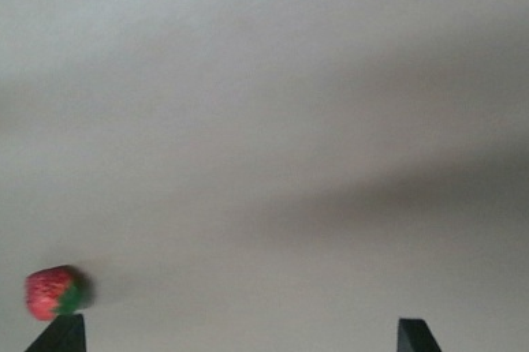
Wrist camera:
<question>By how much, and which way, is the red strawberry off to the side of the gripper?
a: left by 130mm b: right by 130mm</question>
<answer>a</answer>
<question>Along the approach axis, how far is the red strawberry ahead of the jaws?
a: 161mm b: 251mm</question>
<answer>a</answer>
